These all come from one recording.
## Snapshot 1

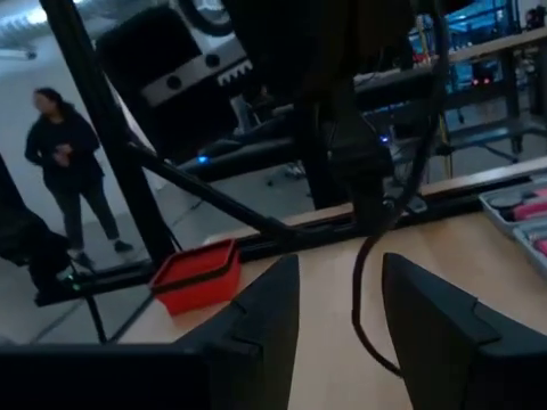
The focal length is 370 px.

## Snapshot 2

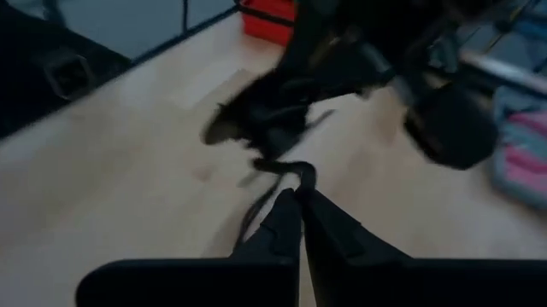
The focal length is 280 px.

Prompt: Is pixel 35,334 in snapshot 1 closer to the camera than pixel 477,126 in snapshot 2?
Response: no

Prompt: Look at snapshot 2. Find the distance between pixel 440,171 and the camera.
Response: approx. 35.9 cm

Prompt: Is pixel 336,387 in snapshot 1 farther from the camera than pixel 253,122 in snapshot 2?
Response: yes

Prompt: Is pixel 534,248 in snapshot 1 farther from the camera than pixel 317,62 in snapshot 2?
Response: yes

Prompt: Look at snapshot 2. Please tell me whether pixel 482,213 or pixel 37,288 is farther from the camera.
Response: pixel 482,213

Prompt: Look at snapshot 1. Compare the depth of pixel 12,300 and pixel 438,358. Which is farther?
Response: pixel 12,300

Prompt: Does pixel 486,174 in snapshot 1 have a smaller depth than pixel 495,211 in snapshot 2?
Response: no

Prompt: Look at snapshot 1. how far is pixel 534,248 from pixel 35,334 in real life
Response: approx. 281.6 cm

